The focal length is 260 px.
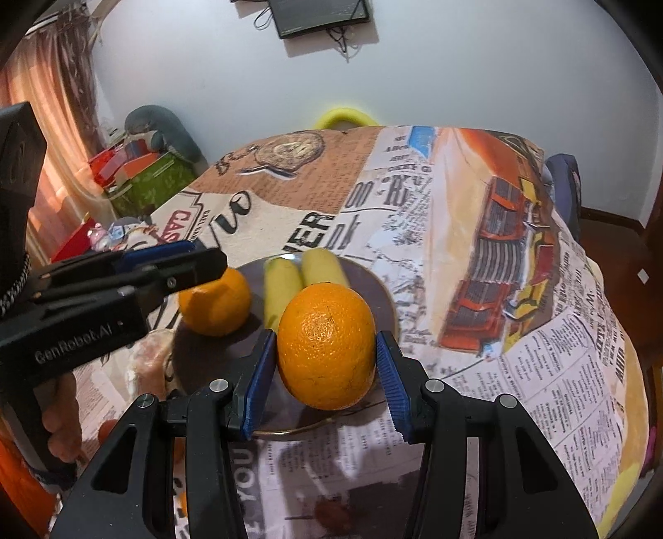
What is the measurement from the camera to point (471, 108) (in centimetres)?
80.6

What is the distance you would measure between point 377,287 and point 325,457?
0.143 meters

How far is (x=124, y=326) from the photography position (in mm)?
62

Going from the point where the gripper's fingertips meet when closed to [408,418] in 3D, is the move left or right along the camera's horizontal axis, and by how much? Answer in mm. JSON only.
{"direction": "right", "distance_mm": 24}

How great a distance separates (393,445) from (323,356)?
0.308 ft

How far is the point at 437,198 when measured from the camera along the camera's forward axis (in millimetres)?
276

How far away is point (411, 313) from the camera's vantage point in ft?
0.665

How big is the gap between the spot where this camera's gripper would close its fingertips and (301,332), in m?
0.028

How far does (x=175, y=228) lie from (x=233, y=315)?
0.880 ft

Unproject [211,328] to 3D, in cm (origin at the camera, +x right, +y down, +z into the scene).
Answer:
(-9.3, 4.4, 19.5)

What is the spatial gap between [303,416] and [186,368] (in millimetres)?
105

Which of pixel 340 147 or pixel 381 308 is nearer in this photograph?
pixel 381 308

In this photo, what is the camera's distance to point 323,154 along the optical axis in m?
0.417

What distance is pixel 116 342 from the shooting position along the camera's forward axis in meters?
0.060

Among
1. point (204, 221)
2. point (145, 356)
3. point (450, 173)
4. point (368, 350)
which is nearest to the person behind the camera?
point (368, 350)

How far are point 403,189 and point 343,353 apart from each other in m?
0.266

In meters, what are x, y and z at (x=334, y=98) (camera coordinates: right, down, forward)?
(0.048, -0.796, 0.961)

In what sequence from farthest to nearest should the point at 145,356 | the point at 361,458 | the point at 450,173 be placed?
the point at 450,173 → the point at 145,356 → the point at 361,458

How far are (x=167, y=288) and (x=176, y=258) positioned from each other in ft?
0.054

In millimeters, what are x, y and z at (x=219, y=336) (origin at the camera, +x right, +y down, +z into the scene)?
(-95, 56, 215)

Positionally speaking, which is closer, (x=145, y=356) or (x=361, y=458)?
(x=361, y=458)

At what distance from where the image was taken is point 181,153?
121.4cm

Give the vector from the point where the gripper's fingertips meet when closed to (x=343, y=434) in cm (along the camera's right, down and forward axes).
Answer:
(1.2, 6.9, 1.7)

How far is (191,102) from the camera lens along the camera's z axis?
1.062 m

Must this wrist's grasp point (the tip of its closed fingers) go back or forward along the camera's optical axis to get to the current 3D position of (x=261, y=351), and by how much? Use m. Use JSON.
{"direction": "back", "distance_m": 0.033}

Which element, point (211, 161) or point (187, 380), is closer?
point (187, 380)

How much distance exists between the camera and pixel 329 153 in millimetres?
416
